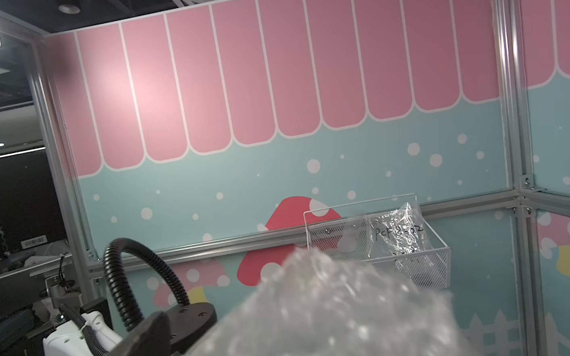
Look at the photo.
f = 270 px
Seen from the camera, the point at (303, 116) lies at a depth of 62.4 centimeters.
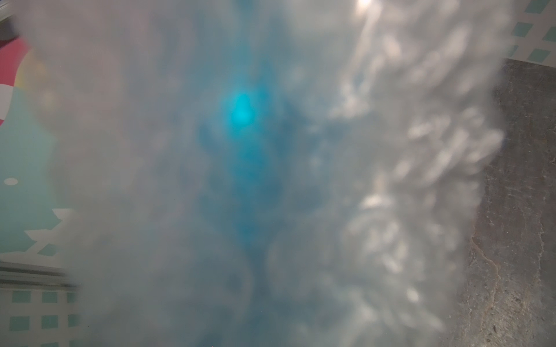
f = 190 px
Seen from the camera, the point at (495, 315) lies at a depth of 28.3 centimeters.
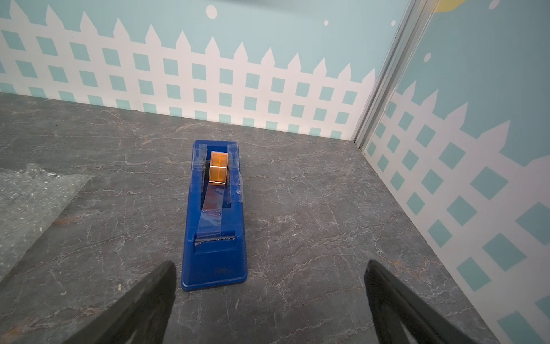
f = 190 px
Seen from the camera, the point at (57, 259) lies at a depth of 18.2 centimeters.
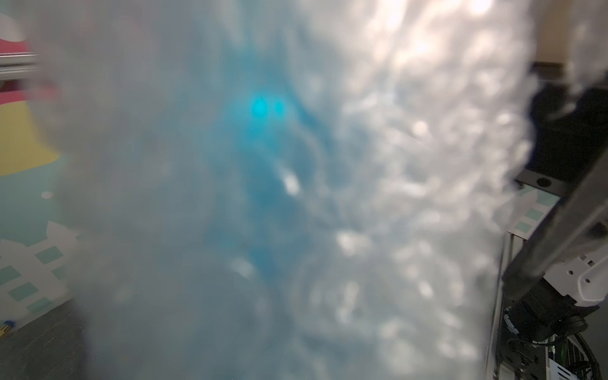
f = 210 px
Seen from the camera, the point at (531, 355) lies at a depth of 38.7 centimeters.
